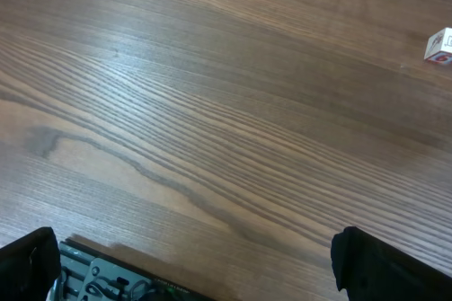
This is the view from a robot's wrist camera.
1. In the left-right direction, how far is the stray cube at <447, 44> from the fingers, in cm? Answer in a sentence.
The left/right gap between the gripper fingers and the stray cube at <447, 44> measures 29.5 cm right.
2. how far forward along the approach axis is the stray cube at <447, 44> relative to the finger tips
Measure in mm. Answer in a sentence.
Depth-wise, along the approach, the stray cube at <447, 44> lies in front of the fingers by 288 mm.
